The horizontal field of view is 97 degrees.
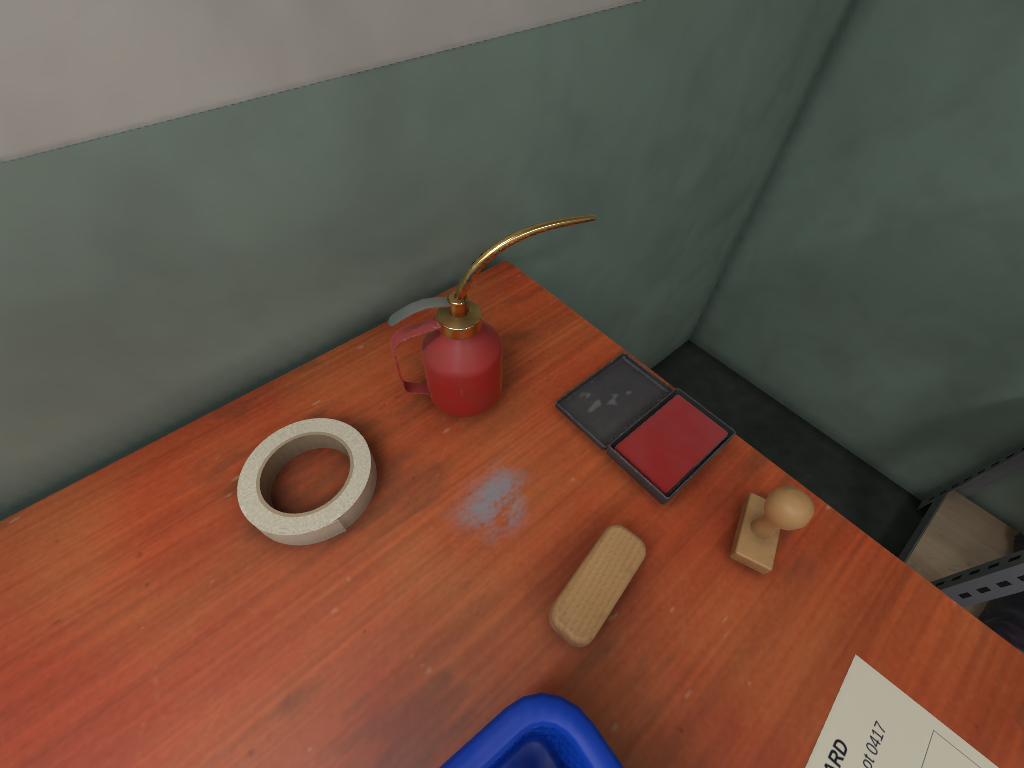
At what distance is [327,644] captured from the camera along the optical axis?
34.5cm

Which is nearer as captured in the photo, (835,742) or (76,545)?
(835,742)

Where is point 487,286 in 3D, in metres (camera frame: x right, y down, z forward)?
(-0.032, -0.126, 0.594)

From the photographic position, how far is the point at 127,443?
442 millimetres

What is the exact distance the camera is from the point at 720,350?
149.7 cm

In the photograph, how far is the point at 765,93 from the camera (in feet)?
2.78

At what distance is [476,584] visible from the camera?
0.37 meters

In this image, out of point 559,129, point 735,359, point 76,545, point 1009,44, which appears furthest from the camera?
point 735,359

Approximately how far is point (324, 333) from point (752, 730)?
1.711ft

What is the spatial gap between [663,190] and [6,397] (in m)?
0.89

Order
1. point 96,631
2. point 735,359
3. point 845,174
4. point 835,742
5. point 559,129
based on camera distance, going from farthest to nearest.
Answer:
point 735,359 > point 845,174 > point 559,129 > point 96,631 > point 835,742

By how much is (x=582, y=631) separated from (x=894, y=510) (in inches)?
52.24

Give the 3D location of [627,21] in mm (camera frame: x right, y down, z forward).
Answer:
(132, -415, 525)

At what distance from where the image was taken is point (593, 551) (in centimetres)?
35.8

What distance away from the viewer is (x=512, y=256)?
65.4 centimetres

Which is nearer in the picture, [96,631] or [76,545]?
[96,631]

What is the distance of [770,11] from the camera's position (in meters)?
0.70

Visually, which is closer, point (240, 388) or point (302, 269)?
point (302, 269)

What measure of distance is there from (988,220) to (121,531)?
1384 millimetres

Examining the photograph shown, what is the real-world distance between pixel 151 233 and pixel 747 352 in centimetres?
147.0

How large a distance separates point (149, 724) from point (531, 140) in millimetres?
629

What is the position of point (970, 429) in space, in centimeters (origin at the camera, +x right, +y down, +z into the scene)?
(106.1, 10.5, 106.0)

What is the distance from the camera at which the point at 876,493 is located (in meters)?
1.25
